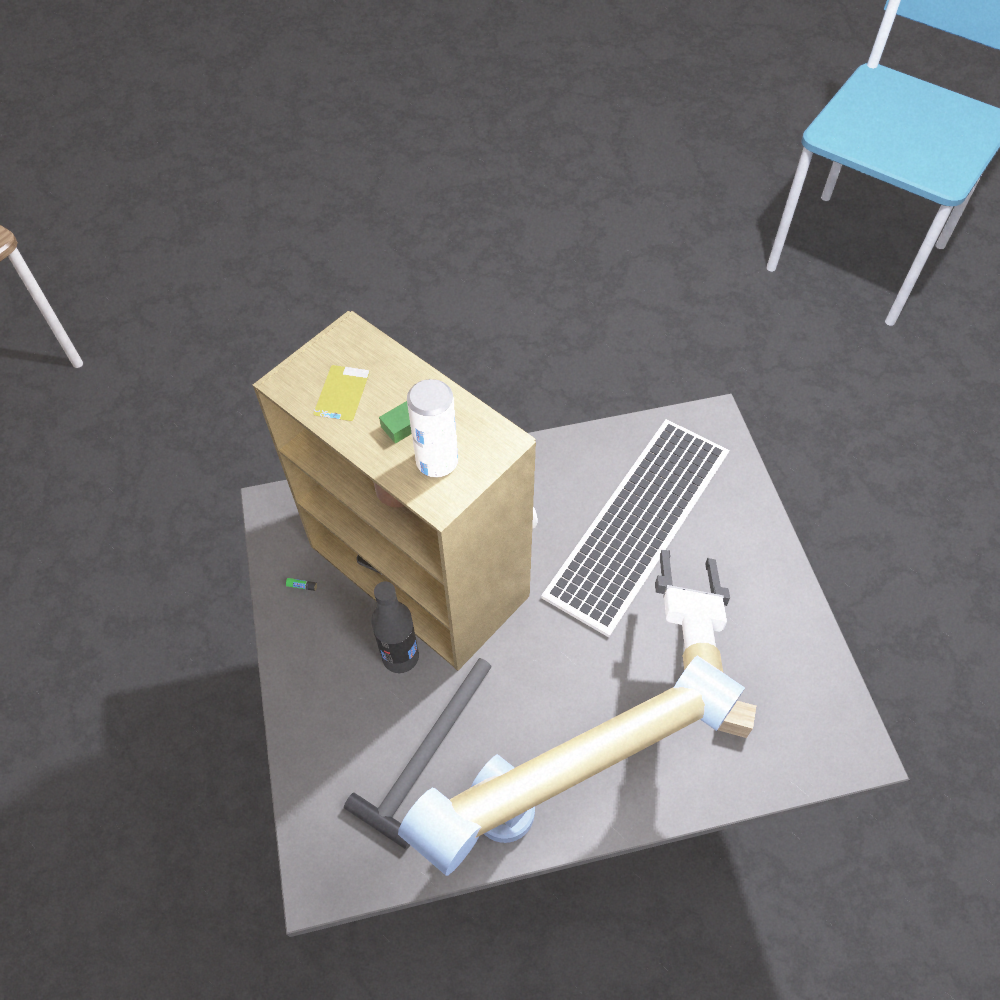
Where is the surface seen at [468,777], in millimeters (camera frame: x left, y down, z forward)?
(47, 416, 1428)

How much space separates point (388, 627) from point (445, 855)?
39.8 centimetres

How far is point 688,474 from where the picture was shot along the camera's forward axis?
1.694 m

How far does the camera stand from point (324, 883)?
1350 mm

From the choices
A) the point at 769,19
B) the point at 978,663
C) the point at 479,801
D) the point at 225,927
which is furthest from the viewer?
the point at 769,19

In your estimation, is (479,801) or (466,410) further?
(466,410)

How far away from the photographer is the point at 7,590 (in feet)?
7.587

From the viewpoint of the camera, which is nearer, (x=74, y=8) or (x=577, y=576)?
(x=577, y=576)

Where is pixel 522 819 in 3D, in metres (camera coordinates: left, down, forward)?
(-0.032, 0.456, 1.361)

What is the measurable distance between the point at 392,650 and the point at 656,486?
56.0 centimetres

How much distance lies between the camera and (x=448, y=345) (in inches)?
106.99

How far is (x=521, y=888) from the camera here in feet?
6.369

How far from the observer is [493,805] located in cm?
110.4

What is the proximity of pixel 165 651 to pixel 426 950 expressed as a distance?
0.900 meters

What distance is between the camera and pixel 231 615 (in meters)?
2.272

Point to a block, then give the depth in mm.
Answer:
[739, 720], 1426 mm

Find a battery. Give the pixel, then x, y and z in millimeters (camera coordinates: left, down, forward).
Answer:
[301,584], at (331, 141, 1588)

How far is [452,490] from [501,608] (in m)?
0.382

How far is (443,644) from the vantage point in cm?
153.5
